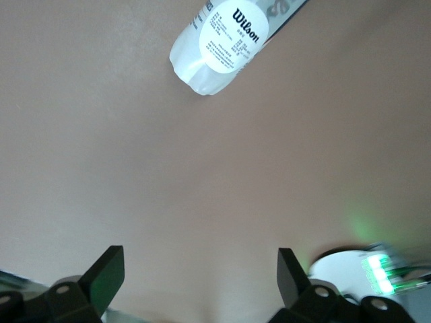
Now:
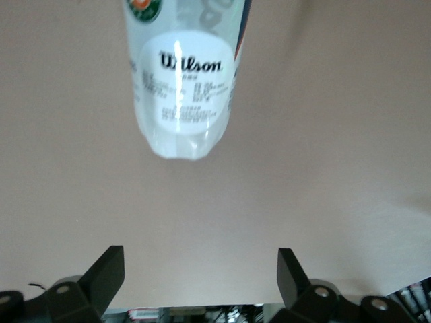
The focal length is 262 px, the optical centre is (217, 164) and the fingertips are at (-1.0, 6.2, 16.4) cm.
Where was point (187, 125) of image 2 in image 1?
[216, 61]
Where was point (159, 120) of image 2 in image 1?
[203, 47]
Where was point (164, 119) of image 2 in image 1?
[207, 48]
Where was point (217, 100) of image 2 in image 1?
[240, 59]
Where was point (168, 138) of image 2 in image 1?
[195, 63]
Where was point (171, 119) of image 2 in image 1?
[210, 50]
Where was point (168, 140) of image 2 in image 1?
[194, 64]
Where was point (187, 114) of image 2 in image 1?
[221, 55]
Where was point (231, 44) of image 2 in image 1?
[269, 33]
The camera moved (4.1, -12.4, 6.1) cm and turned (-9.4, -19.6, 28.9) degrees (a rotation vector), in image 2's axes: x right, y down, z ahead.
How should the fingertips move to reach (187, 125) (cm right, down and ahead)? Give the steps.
In image 1: (216, 61)
Lens distortion: small
Corrected for the turn = (216, 61) rotated by (9.4, 19.6, -28.9) degrees = (240, -3)
Disparity in y = -3 - 125 = -128 px
Pixels from centre = -3 - 164 = -167 px
Depth = (focal length * move down - pixels from centre * move ahead) / disparity = (262 * (-12.4) - (-167) * 6.1) / (-128) = (-3248.8 - (-1018.7)) / (-128) = -2230.1 / (-128) = 17.4 cm
Right of the camera = (x - centre x) * depth / focal length = (187 - 217) * 17.4 / 262 = -2.0 cm
Down from the camera = (y - centre y) * depth / focal length = (125 - 164) * 17.4 / 262 = -2.6 cm
Offset = (right, down, depth) - fingertips = (-2.0, -2.6, 17.4) - (-1.0, 6.2, 16.4) = (-1.0, -8.8, 1.0) cm
Would the fingertips close on that exact spot? no
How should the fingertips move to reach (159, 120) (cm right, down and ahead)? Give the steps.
In image 1: (203, 47)
Lens distortion: small
Corrected for the turn = (203, 47) rotated by (9.4, 19.6, -28.9) degrees = (221, -7)
Disparity in y = -7 - 120 = -127 px
Pixels from centre = -7 - 164 = -171 px
Depth = (focal length * move down - pixels from centre * move ahead) / disparity = (262 * (-12.4) - (-171) * 6.1) / (-127) = (-3248.8 - (-1043.1)) / (-127) = -2205.7 / (-127) = 17.4 cm
Right of the camera = (x - centre x) * depth / focal length = (159 - 217) * 17.4 / 262 = -3.9 cm
Down from the camera = (y - centre y) * depth / focal length = (120 - 164) * 17.4 / 262 = -2.9 cm
Offset = (right, down, depth) - fingertips = (-3.9, -2.9, 17.4) - (-1.0, 6.2, 16.4) = (-2.9, -9.1, 1.0) cm
Would the fingertips close on that exact spot? no
